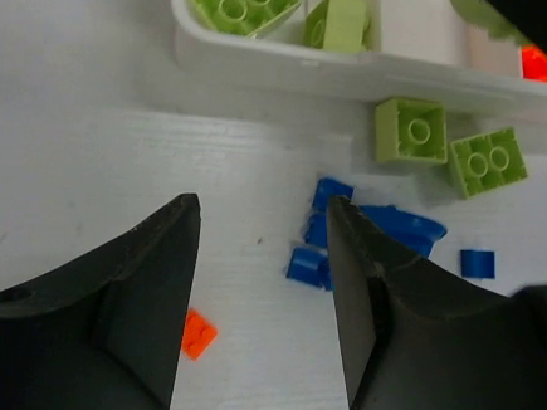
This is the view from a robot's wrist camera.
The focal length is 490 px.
the green brick seen at (484, 160) grip opening (inches)	1.2
straight-line distance the lime green lego seen at (409, 126) to the orange lego seen at (200, 332) (inches)	5.6
